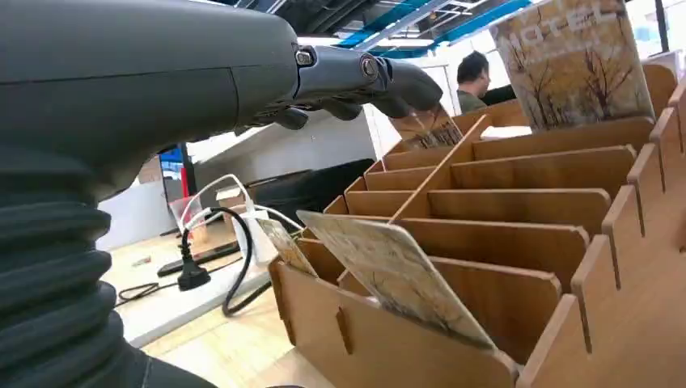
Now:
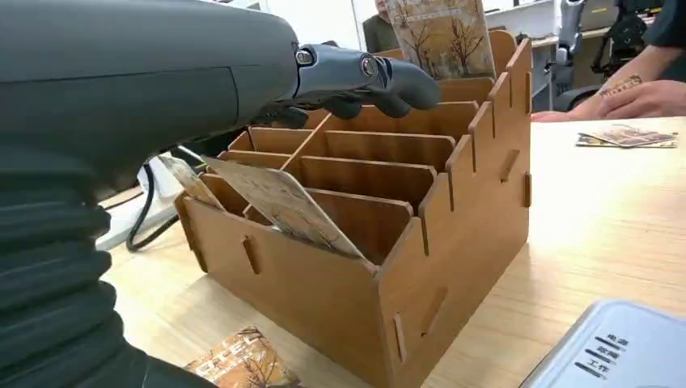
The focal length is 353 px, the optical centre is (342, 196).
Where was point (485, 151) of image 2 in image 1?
[654, 209]
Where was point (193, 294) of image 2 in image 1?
[279, 369]
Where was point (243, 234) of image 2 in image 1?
[337, 305]
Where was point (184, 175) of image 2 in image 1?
[280, 238]
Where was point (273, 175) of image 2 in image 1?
[382, 233]
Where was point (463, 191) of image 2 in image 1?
[631, 262]
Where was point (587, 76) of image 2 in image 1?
out of view
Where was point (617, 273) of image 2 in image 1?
out of view
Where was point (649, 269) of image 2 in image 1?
out of view
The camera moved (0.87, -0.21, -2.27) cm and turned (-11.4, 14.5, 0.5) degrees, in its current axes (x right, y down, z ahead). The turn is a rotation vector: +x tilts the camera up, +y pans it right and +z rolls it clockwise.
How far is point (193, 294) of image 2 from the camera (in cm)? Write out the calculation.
Match in image 1: (279, 369)
Lens distortion: small
With the camera's turn undone = (279, 369) rotated by (11.4, -14.5, -0.5) degrees = (190, 299)
Parallax in y = 299 − 294 = 5 px, too small to triangulate
Depth ≈ 27.0 cm
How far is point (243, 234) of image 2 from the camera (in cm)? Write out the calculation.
Match in image 1: (337, 305)
Lens distortion: small
With the camera's turn undone = (337, 305) rotated by (11.4, -14.5, -0.5) degrees = (248, 234)
Parallax in x = 248 − 243 = 5 px, too small to triangulate
Depth ≈ 20.2 cm
